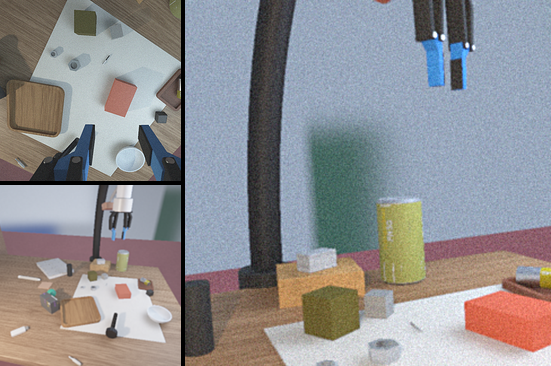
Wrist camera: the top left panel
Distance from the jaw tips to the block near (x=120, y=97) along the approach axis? Around 21.6 cm.
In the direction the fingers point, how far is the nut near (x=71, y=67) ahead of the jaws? Around 23.6 cm.
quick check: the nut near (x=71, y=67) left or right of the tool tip Left.
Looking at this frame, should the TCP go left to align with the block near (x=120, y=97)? No.
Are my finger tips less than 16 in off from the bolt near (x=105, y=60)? Yes.
